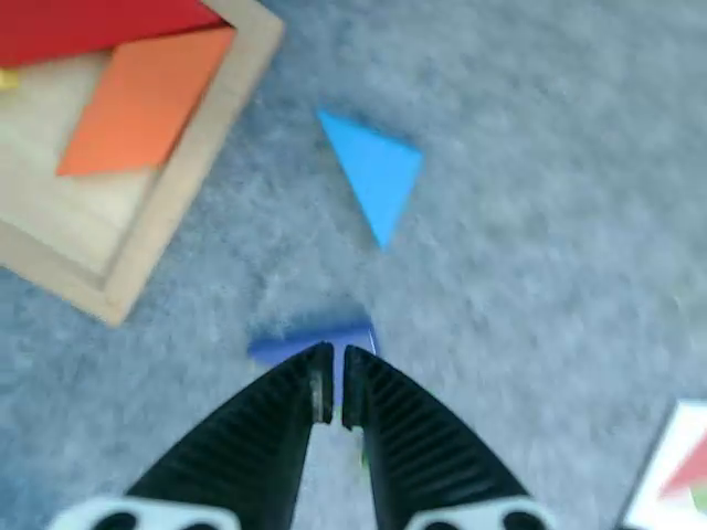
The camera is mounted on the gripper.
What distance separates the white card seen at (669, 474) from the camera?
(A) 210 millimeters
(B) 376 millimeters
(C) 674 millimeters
A

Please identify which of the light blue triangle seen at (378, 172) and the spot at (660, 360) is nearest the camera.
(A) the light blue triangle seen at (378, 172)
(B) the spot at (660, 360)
A

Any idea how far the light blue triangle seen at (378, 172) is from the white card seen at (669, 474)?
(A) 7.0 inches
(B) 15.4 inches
A

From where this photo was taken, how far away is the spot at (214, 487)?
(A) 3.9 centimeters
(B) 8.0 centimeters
B

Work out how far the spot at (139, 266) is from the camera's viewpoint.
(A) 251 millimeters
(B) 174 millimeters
B

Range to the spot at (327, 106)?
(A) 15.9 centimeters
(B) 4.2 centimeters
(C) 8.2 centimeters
A

